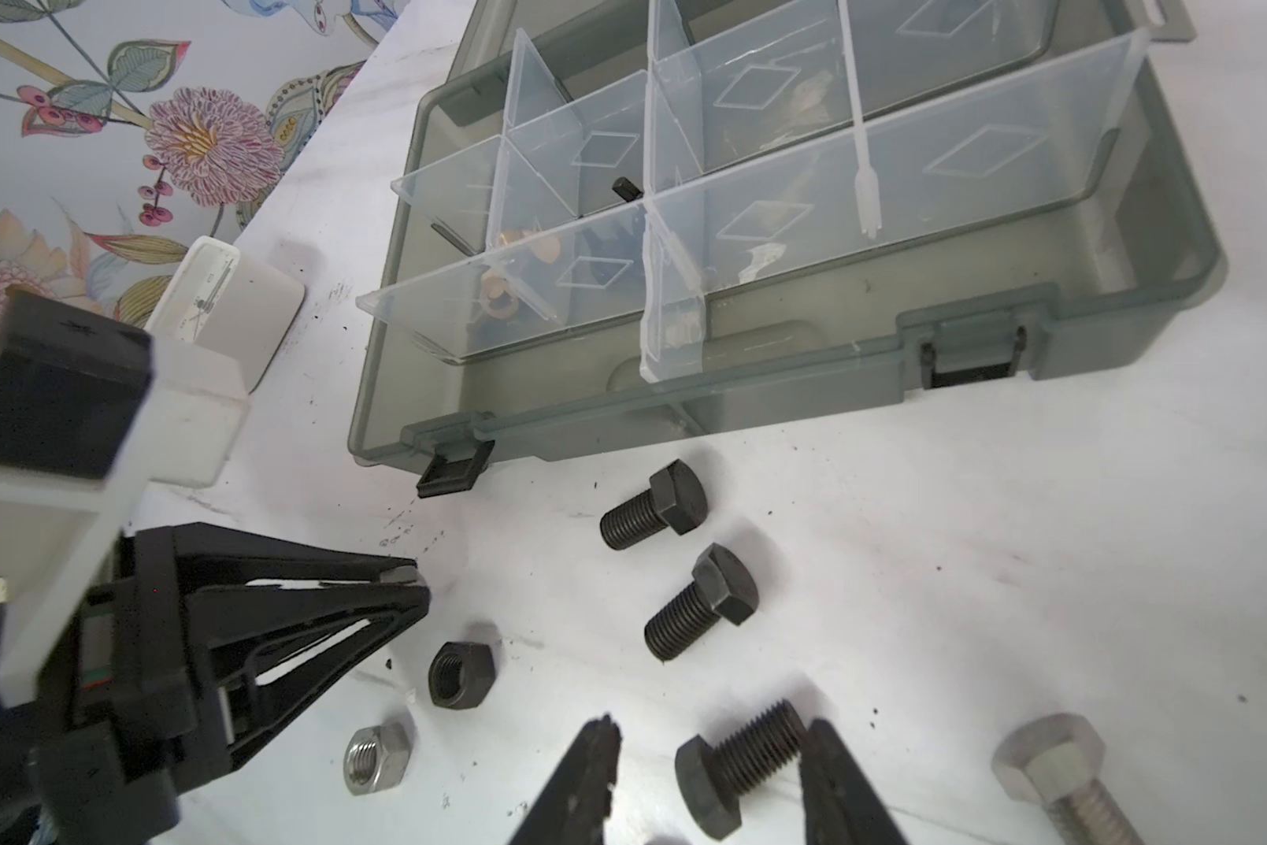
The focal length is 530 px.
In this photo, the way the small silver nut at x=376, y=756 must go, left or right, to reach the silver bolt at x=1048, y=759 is right.
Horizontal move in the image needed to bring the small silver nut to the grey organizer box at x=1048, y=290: right.
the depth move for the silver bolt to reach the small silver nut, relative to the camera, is farther
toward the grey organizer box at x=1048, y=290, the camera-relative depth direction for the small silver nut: closer
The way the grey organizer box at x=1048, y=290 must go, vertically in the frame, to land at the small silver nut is down.
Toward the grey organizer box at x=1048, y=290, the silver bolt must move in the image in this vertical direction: up.
